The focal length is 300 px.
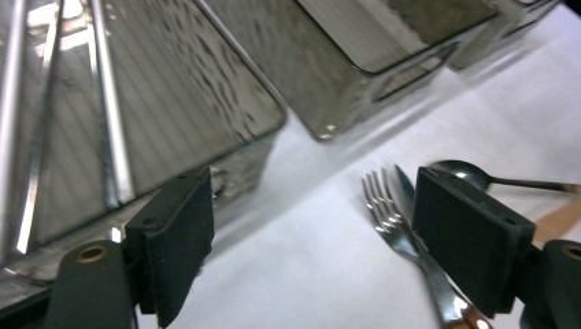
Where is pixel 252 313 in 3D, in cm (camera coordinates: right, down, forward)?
(-2.1, 8.3, 16.6)

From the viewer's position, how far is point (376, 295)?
7.32 inches

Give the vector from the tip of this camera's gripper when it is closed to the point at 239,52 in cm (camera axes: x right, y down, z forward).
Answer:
(-3.5, -6.4, 3.6)

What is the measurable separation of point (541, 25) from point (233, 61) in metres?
0.439

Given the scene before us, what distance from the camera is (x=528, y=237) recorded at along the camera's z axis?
0.217 feet

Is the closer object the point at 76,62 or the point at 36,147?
the point at 36,147

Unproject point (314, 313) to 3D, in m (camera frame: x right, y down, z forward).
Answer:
(0.014, 0.087, 0.174)

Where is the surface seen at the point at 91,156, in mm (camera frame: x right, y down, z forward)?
(-123, -5, 182)

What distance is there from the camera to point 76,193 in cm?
17.1

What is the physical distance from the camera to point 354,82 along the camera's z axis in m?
0.168

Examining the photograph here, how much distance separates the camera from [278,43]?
8.10 inches

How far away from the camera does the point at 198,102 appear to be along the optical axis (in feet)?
0.710

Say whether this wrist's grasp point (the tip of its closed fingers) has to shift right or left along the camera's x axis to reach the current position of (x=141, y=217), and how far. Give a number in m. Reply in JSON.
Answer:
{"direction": "left", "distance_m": 0.044}

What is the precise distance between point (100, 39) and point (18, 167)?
0.110 metres

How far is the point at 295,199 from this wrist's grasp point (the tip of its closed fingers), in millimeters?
91

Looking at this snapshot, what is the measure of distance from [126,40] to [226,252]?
17.9cm

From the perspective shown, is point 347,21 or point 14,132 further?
point 347,21

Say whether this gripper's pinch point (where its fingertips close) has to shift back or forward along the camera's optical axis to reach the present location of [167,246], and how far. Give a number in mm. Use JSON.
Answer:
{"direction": "back", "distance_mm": 47}

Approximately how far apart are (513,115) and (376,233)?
20.7 cm

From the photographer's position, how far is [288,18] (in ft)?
0.605

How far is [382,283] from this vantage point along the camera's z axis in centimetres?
19.0

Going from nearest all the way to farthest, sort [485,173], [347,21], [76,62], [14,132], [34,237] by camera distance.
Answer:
[34,237]
[14,132]
[76,62]
[485,173]
[347,21]

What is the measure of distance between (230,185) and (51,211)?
0.102m

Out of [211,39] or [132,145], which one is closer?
[211,39]

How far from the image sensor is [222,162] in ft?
0.408

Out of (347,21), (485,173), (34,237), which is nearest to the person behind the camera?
(34,237)

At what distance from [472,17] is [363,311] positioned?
0.773 ft
